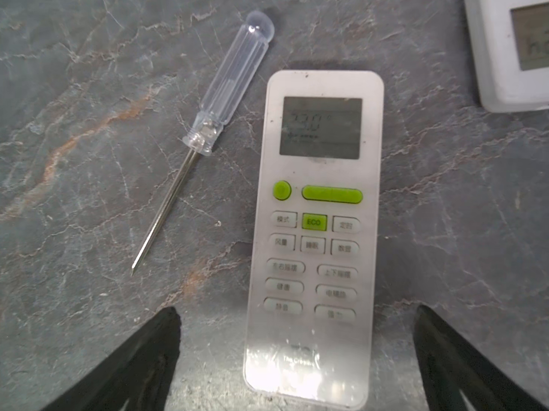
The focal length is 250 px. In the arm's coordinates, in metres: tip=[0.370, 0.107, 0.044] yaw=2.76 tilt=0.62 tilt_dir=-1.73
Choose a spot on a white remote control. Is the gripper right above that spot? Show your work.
White remote control: pixel (308, 339)
Spot straight below the gripper: (301, 306)
Offset right in the picture ≈ 0.003 m
Offset up in the picture ≈ -0.014 m
Picture right, in the arm's axes = (cos(yaw), sin(yaw)) = (cos(2.76), sin(2.76)) = (-0.928, 0.372)
Picture up, in the arm's axes = (-sin(yaw), cos(yaw)) = (-0.372, -0.928)
Move = offset right × picture right + offset up × picture up = 0.003 × (-0.928, 0.372) + (-0.014) × (-0.372, -0.928) = (0.002, 0.014) m
Goal = tip + move = (0.370, 0.107) + (0.002, 0.014) = (0.372, 0.121) m
Distance to move = √(0.002² + 0.014²) = 0.014 m
Lined up (within 0.02 m)? 0.014 < 0.02, so yes
